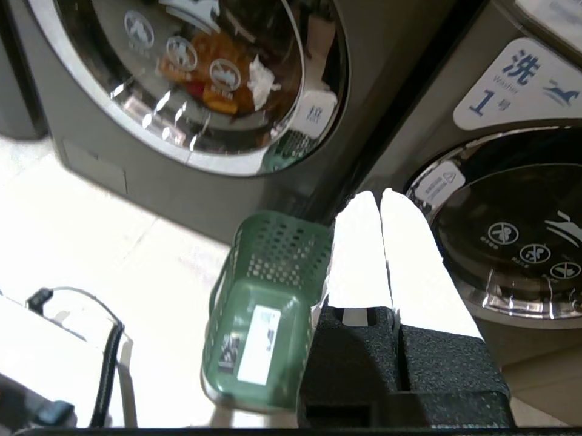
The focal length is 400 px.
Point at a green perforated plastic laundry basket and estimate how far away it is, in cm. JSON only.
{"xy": [265, 297], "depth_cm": 108.1}
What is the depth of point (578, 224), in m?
0.67
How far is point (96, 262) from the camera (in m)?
0.97
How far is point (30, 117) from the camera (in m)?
0.98
